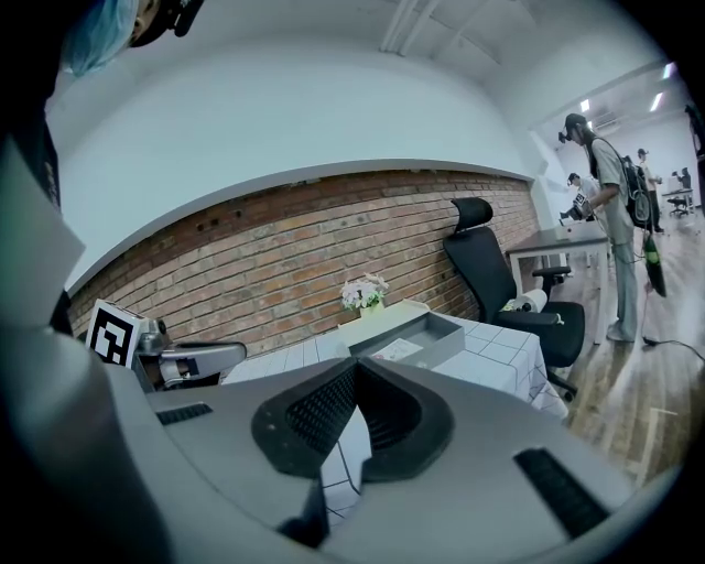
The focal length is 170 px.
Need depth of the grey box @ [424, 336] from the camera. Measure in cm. 42.1
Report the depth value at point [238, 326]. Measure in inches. 24.9
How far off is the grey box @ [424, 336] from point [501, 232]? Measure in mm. 1398
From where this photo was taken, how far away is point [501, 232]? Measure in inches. 44.4
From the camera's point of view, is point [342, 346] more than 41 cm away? yes
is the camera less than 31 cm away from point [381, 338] no
